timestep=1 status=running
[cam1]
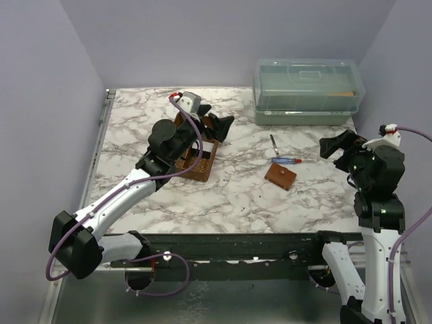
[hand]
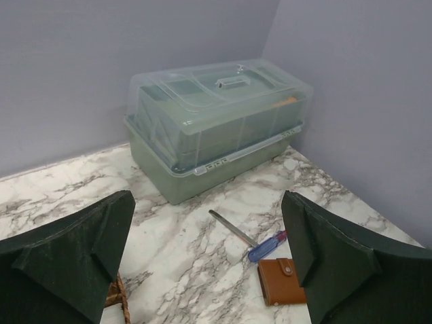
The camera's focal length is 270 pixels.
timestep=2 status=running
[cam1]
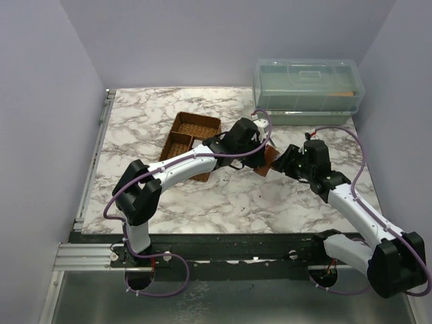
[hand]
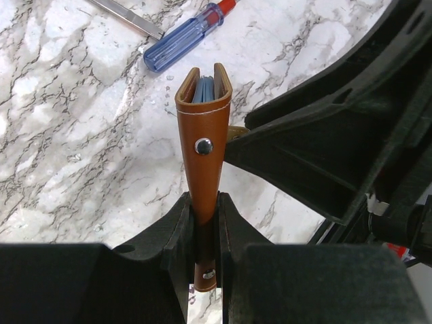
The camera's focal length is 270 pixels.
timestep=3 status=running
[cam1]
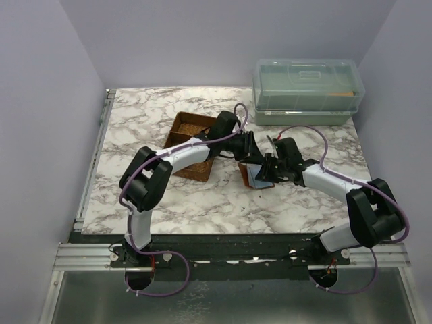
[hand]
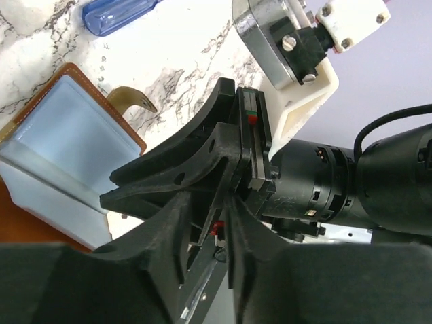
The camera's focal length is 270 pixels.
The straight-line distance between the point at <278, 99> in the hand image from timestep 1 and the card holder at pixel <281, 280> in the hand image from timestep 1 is 38.2 cm.
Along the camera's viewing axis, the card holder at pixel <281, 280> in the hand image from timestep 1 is 46.8 cm out.
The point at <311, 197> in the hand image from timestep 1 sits 67.7 cm from the camera.
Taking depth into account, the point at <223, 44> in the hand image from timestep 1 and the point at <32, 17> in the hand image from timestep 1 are 43.0 cm apart.
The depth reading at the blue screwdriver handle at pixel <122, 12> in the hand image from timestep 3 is 20.6 cm.
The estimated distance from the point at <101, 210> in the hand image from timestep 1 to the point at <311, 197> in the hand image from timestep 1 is 63.8 cm.
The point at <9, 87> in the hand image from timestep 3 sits 16.8 cm from the camera.
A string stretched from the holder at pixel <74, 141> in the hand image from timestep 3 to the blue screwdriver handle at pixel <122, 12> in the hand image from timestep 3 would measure 10.6 cm.
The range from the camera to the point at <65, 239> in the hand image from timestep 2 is 24.2 cm.
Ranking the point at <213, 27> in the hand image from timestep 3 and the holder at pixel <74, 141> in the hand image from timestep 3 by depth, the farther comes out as the point at <213, 27> in the hand image from timestep 3.
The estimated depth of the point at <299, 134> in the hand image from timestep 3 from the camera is 73.0 cm.
